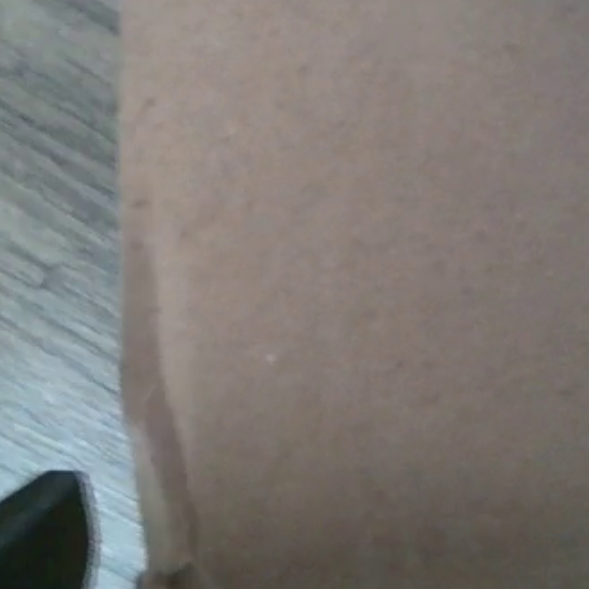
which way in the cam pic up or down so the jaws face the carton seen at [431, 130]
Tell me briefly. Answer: Should be up.
